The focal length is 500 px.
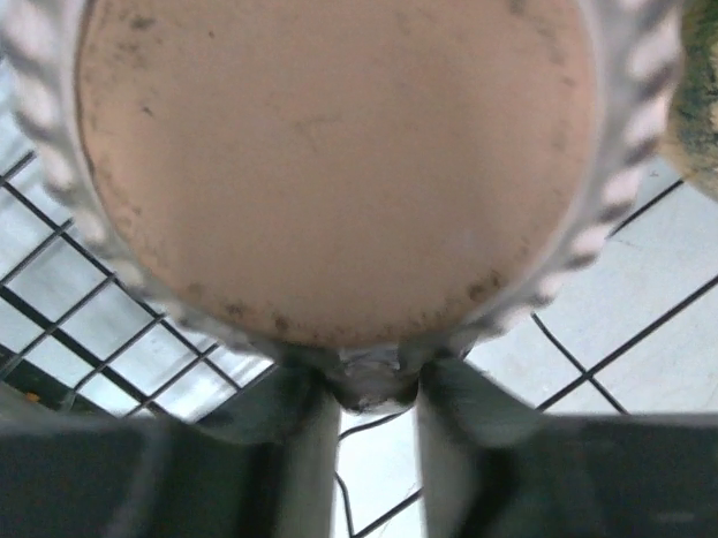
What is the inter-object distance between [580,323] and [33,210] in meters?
0.28

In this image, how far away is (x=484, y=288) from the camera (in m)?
0.09

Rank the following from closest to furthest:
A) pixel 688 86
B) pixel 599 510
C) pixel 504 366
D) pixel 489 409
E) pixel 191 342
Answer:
pixel 599 510
pixel 489 409
pixel 688 86
pixel 191 342
pixel 504 366

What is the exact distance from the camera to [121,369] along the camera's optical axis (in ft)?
0.83

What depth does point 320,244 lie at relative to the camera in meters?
0.09

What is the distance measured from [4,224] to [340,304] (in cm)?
20.2

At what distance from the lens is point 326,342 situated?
9.5 centimetres

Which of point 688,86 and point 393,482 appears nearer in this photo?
point 688,86

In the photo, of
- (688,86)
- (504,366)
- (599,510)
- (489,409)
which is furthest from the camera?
(504,366)

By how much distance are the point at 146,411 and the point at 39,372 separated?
0.05 metres

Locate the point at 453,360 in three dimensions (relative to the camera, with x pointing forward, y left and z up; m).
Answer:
(0.099, -0.019, -0.018)

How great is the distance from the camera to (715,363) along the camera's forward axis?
29.8 cm

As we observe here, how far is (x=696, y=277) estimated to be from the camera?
273mm

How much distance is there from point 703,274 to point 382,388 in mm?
261

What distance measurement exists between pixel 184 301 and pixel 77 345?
18.4cm

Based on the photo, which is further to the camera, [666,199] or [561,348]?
[561,348]

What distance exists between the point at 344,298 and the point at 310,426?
0.03m

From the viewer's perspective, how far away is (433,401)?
0.09m

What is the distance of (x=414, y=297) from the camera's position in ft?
0.30

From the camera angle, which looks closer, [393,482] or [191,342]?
[191,342]

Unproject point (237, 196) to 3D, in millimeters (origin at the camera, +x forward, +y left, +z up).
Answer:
(84, 20, 12)

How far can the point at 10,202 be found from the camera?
22.0 centimetres

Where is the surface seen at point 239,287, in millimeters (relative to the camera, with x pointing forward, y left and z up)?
(92, 22, -3)
